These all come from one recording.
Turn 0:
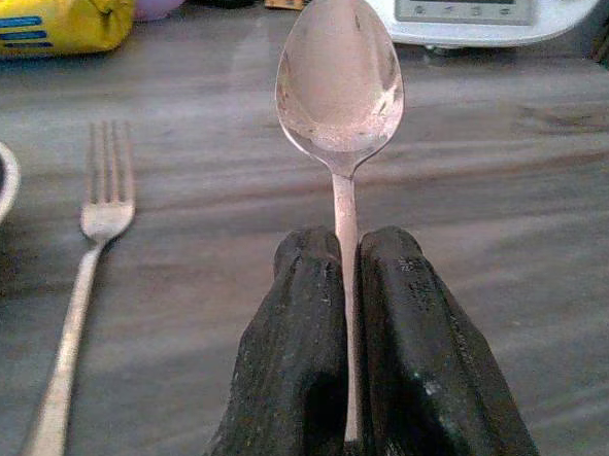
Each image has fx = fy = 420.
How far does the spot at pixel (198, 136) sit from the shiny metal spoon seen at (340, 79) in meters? 0.147 metres
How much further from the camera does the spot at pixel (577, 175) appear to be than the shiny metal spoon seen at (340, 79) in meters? 0.105 metres
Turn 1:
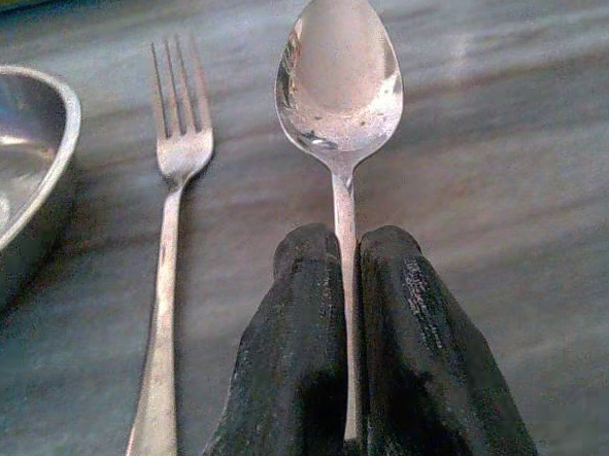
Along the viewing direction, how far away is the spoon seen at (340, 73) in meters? 0.135 metres
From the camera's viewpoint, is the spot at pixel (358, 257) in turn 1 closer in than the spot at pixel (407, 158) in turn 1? Yep
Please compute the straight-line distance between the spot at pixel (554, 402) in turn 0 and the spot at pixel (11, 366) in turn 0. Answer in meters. 0.180 metres
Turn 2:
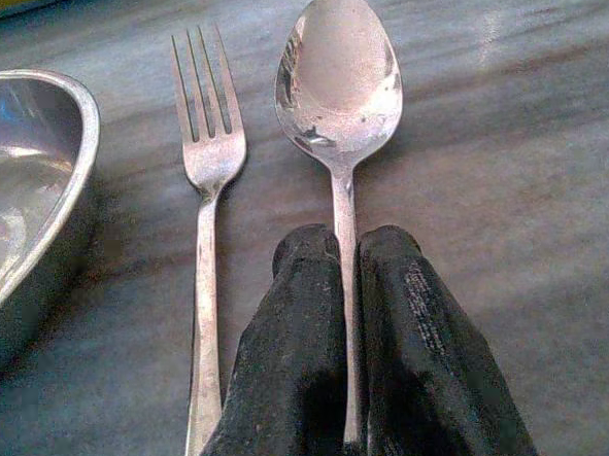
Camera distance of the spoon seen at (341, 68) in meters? 0.136 metres
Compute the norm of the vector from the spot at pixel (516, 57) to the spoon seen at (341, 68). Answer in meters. 0.068 metres
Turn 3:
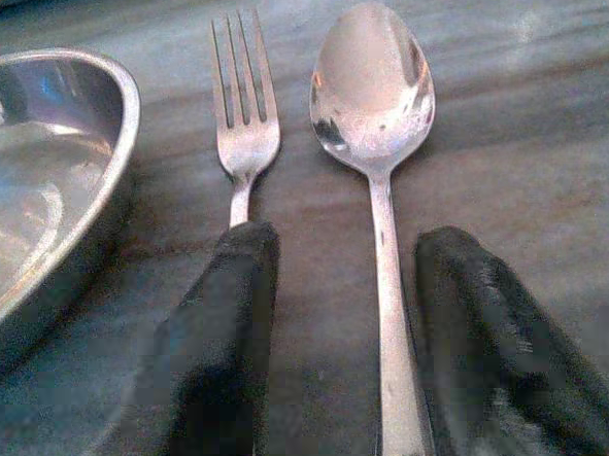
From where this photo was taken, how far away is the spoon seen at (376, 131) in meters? 0.141 metres
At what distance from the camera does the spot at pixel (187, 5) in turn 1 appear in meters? 0.268 metres
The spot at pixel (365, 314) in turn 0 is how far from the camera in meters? 0.083 metres
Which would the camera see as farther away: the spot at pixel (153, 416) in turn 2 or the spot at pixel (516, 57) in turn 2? The spot at pixel (516, 57) in turn 2
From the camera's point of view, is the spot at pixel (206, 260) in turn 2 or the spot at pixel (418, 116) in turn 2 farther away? The spot at pixel (418, 116) in turn 2
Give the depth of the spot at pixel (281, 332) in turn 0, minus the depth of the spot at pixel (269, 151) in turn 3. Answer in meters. -0.078 metres
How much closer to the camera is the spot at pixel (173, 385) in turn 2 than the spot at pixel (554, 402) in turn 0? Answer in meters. 0.037 metres
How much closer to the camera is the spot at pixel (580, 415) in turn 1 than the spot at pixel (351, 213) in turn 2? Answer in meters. 0.029 metres
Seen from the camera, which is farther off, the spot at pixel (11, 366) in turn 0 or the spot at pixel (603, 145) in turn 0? The spot at pixel (603, 145) in turn 0
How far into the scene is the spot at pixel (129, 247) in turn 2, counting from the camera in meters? 0.129 metres
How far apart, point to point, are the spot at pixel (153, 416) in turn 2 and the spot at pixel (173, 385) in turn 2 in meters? 0.008 metres
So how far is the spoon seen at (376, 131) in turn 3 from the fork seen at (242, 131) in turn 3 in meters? 0.047 metres
